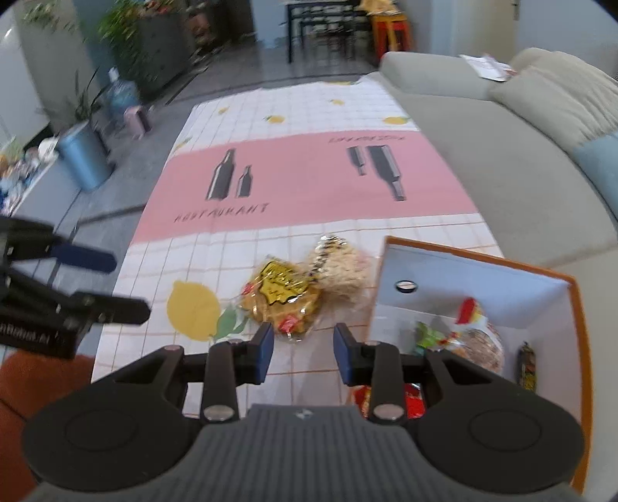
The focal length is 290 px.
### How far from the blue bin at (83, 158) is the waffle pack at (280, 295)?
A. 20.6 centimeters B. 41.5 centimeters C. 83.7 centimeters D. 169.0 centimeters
D

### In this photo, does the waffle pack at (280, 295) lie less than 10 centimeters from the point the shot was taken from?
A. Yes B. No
B

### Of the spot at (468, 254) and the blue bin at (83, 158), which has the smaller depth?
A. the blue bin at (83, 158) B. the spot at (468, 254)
B

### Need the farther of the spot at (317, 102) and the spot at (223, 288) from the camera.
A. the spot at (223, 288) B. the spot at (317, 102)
B

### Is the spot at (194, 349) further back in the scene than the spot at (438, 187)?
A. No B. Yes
A

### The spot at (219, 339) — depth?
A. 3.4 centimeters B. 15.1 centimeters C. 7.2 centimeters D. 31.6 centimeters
D

